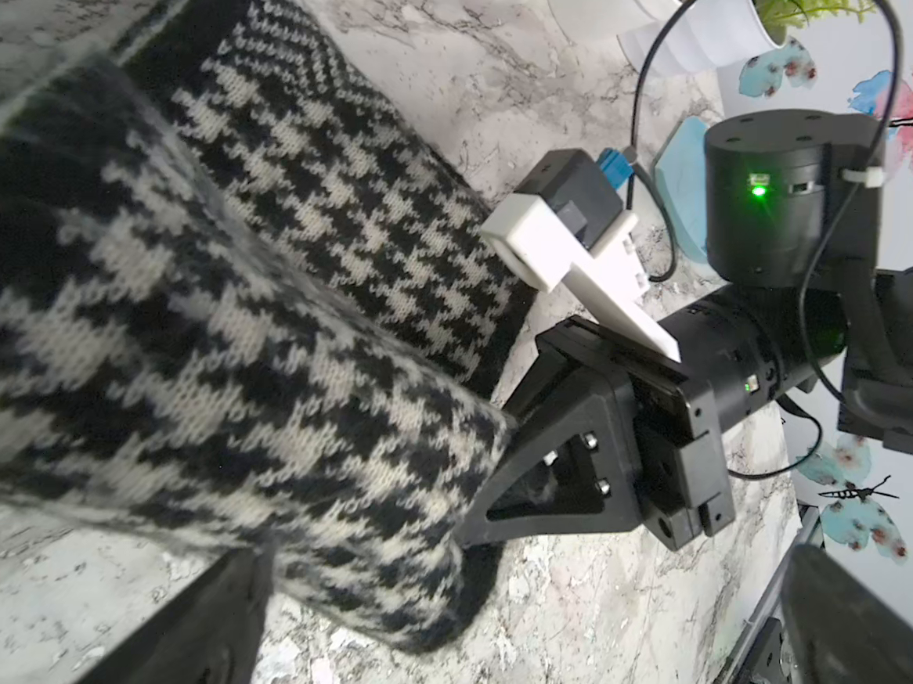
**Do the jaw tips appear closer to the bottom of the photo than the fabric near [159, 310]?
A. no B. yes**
B

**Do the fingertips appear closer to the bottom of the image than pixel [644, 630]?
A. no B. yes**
A

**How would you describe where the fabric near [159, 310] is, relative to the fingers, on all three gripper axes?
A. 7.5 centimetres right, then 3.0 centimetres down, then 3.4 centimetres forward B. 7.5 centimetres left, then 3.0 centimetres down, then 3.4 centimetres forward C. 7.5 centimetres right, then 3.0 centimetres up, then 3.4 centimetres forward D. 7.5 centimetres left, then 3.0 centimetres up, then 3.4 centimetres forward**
D

